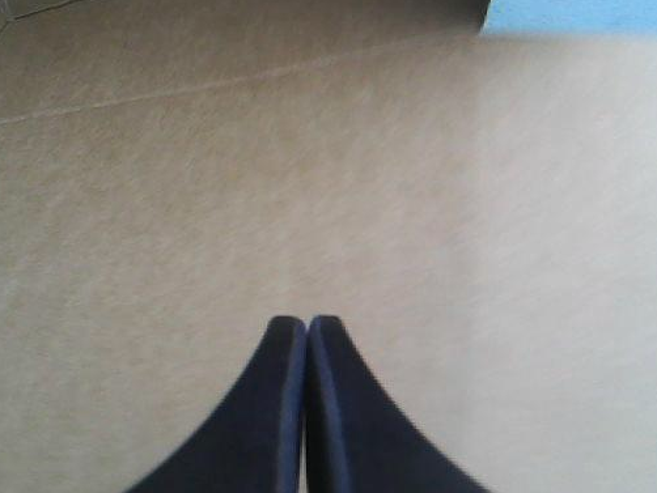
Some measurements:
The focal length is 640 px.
| farther of the point at (266,264) and the point at (317,124) | The point at (317,124) |
| estimated depth of the point at (161,242) | 30.3 centimetres |
| distant one of the flat board near (210,170), the point at (534,377) | The flat board near (210,170) |
| nearest pick (the point at (384,147), the point at (357,17)) | The point at (384,147) |
| the point at (465,50) distance from viewpoint | 38.4 centimetres |
| the flat board near (210,170) to the point at (161,242) straight line | 4.8 centimetres |
